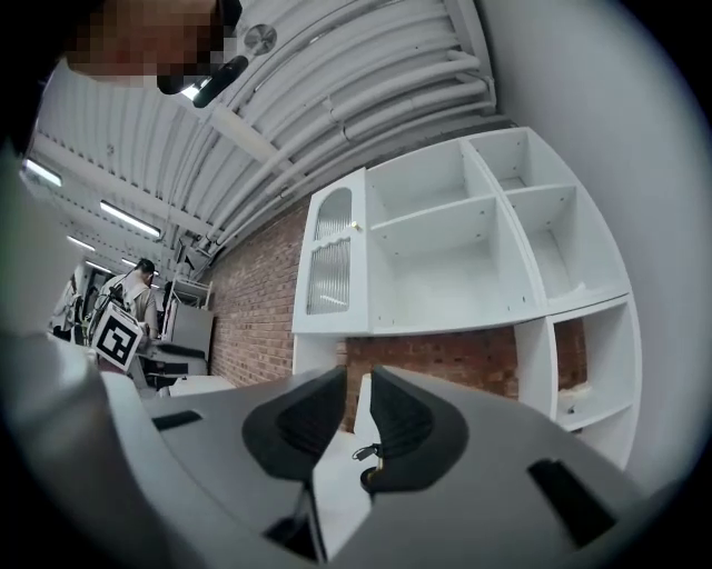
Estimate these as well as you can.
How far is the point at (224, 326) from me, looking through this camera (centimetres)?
approximately 165 centimetres
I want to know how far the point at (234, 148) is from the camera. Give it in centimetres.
approximately 118 centimetres
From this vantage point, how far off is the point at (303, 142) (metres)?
approximately 0.98 metres
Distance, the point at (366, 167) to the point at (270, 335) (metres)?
approximately 1.47 metres
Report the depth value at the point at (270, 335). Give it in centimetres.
approximately 112 centimetres
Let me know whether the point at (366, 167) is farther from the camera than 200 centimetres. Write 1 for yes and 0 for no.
0
